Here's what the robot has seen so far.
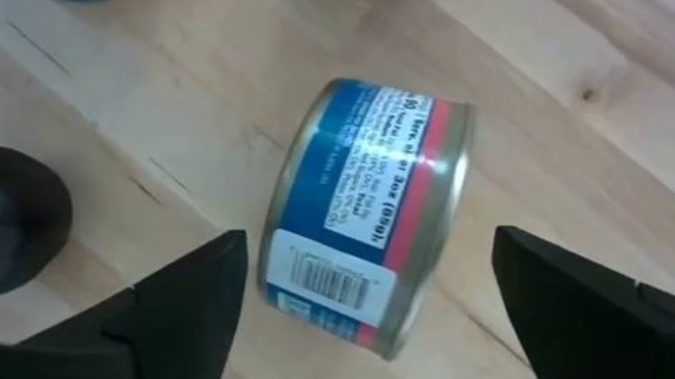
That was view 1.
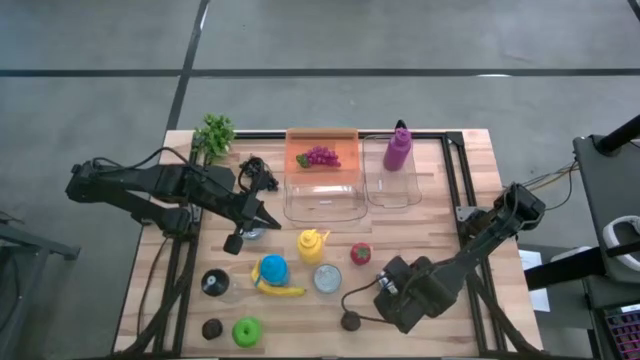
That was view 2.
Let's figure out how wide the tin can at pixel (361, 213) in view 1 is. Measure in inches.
1.8
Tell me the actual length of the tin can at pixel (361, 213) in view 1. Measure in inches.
2.8
